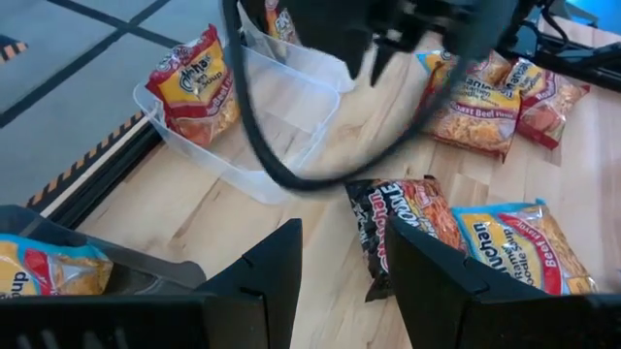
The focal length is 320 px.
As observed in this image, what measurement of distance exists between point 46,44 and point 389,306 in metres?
2.235

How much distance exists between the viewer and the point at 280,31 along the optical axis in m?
0.466

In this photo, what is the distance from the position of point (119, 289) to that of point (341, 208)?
0.244m

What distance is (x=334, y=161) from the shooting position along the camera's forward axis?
41.0 cm

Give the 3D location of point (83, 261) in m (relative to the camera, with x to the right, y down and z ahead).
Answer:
(-0.202, 0.074, 0.274)

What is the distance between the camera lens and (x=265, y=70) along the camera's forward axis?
49.5 centimetres

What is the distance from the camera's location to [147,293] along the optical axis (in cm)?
30.5

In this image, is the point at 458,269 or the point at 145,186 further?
the point at 145,186

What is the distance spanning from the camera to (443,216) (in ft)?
1.089

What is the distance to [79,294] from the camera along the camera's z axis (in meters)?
0.259

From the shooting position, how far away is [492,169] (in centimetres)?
42.1

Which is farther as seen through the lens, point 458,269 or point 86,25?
point 86,25

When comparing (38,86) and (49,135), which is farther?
(38,86)

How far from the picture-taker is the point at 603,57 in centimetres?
50.8

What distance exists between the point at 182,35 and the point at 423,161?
73.11 inches

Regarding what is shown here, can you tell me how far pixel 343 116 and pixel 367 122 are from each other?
3.6cm

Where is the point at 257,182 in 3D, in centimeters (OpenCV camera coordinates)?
(-6.6, 0.6, 37.4)
